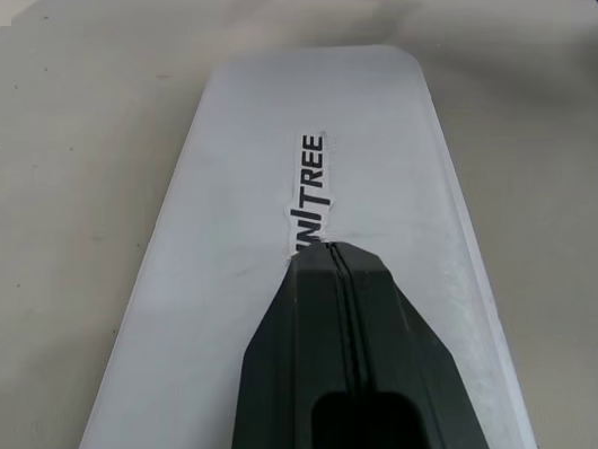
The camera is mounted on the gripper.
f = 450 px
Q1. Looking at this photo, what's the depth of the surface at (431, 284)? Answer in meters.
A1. 0.098 meters

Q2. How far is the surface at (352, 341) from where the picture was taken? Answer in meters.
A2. 0.063 meters

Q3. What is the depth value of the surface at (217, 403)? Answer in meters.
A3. 0.085 meters

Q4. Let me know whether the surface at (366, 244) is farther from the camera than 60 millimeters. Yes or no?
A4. yes

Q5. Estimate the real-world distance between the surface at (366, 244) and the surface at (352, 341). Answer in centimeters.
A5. 4.6 centimeters

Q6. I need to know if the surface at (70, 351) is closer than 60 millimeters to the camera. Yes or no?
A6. no

